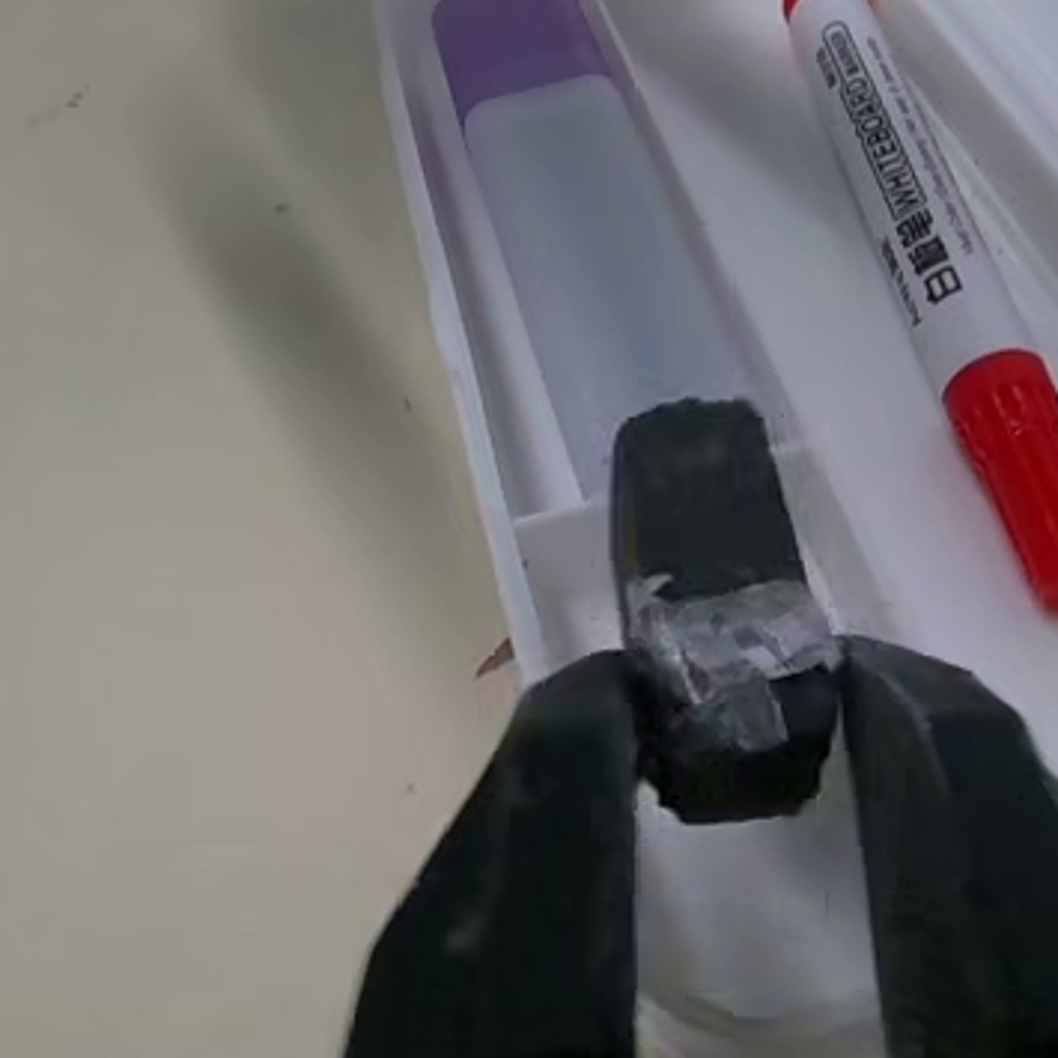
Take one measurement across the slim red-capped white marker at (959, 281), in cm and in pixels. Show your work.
Physical span ≈ 1.3 cm
Edges: (903, 309), (994, 265)
Span in pixels = √((994 - 903)² + (309 - 265)²) = 101 px
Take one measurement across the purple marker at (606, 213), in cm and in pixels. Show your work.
Physical span ≈ 2.7 cm
Edges: (502, 249), (669, 192)
Span in pixels = √((669 - 502)² + (249 - 192)²) = 176 px
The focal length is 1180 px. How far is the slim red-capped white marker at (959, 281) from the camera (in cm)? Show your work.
Distance = focal length × physical span / span in pixels = 1180 × 1.3 / 101 = 15.2 cm
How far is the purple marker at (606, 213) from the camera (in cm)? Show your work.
Distance = focal length × physical span / span in pixels = 1180 × 2.7 / 176 = 18.1 cm
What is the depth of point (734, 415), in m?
0.120
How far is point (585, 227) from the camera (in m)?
0.172
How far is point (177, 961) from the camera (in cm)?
12.6
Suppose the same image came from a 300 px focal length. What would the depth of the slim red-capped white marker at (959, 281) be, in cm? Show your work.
Distance = focal length × physical span / span in pixels = 300 × 1.3 / 101 = 3.9 cm
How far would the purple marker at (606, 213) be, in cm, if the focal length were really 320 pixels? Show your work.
Distance = focal length × physical span / span in pixels = 320 × 2.7 / 176 = 4.9 cm
